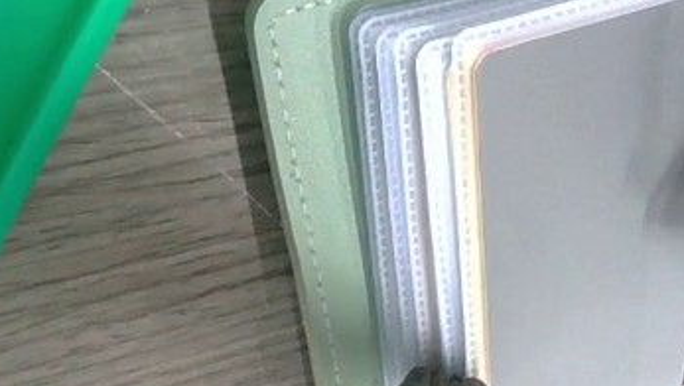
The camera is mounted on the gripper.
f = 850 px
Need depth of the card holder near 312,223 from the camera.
Approximately 5.3 inches.
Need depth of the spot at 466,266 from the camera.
Approximately 5.3 inches.
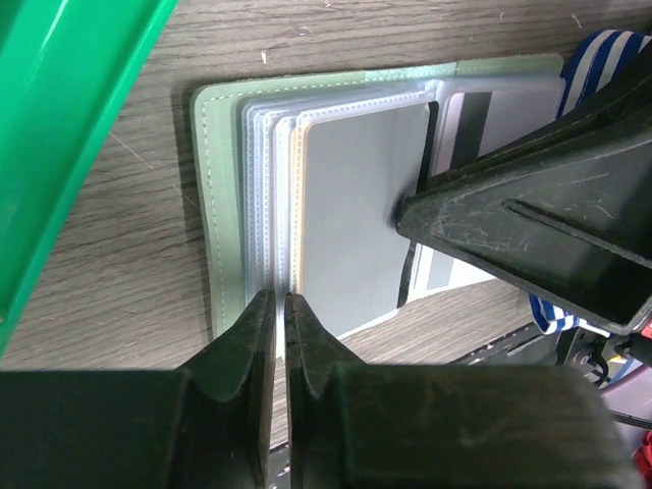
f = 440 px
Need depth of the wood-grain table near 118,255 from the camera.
Approximately 4.9 inches.
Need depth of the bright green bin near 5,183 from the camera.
Approximately 2.7 inches.
